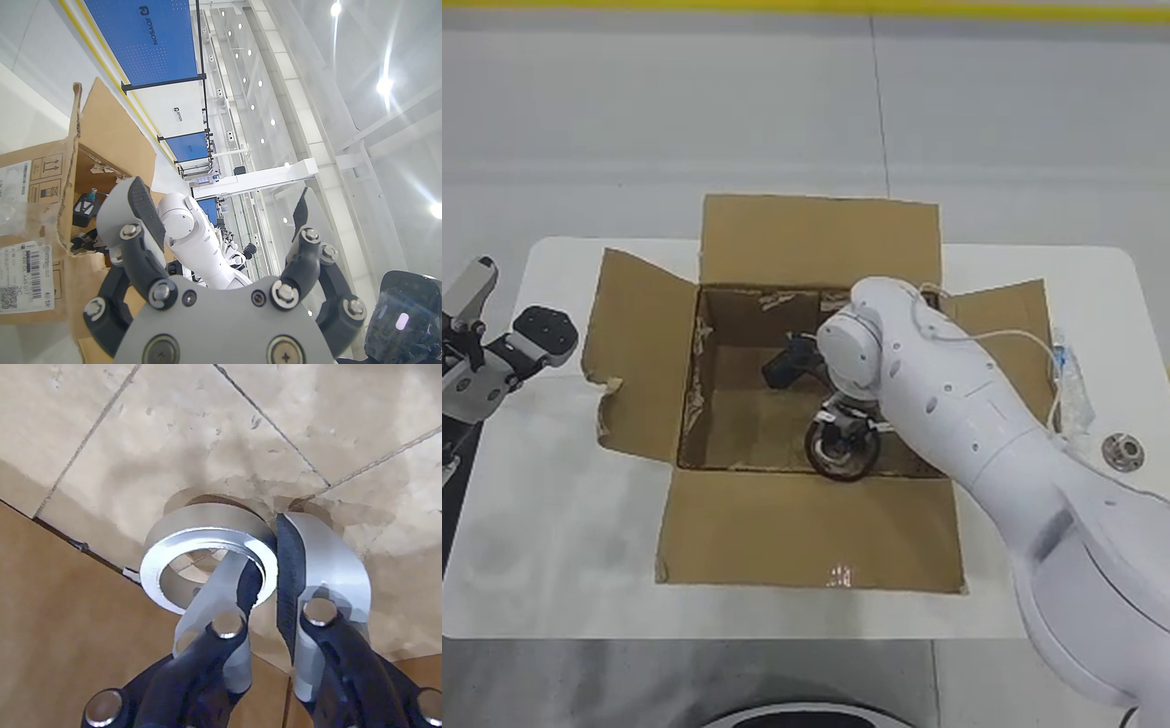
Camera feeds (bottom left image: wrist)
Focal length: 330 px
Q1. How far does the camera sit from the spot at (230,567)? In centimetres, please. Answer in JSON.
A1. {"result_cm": 11.4}

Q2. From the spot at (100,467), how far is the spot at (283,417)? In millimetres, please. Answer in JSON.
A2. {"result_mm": 66}

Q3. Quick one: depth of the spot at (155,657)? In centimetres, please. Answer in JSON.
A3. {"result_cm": 17.0}

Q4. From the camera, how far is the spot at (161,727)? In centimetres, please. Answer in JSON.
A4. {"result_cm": 6.9}

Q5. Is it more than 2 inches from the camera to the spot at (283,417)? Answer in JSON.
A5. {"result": true}

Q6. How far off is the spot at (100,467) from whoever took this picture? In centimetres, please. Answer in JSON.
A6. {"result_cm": 12.0}

